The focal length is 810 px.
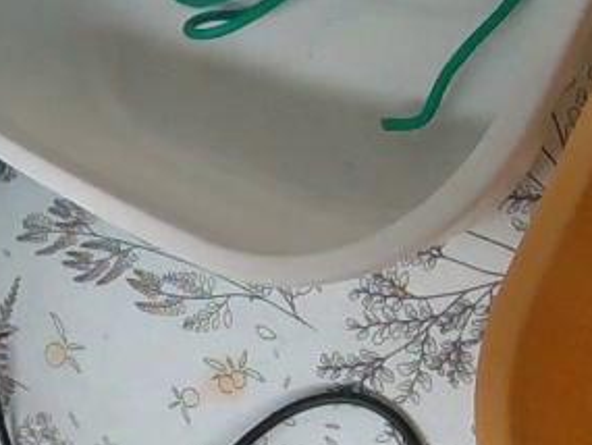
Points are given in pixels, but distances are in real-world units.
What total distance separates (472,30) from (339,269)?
8.9cm

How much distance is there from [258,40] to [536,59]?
11.0cm

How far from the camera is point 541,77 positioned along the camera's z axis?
13.7 centimetres

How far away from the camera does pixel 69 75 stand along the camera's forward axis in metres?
0.238

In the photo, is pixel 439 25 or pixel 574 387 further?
pixel 439 25

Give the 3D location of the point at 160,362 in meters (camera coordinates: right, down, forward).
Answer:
(-0.040, 0.041, 0.236)

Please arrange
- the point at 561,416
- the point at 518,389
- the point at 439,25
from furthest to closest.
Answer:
the point at 439,25
the point at 561,416
the point at 518,389

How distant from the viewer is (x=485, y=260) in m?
0.202

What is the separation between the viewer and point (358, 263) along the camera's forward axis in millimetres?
147

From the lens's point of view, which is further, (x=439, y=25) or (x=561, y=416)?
(x=439, y=25)

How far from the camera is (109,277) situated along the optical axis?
248 mm

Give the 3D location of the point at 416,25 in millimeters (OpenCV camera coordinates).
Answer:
(30, -50, 214)

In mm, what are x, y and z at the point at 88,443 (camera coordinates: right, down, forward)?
(-64, 68, 243)

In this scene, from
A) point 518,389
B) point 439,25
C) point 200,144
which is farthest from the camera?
point 200,144

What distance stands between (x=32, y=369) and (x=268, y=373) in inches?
3.39

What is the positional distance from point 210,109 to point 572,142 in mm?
124

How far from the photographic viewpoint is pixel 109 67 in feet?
0.814

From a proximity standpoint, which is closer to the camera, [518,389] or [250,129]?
[518,389]

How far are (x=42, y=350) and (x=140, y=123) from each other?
8.1 cm

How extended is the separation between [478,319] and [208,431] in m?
0.081

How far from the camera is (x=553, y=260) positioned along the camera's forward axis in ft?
0.437

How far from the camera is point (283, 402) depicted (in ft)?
0.719

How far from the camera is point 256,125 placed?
0.229 m
